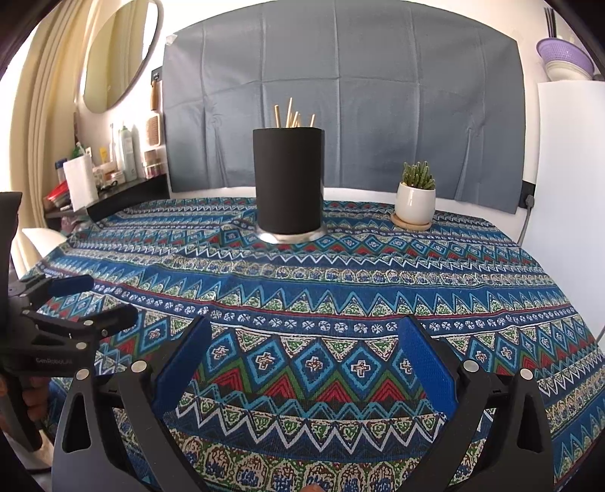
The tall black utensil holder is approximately 9.7 centimetres in width.
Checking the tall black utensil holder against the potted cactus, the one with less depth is the tall black utensil holder.
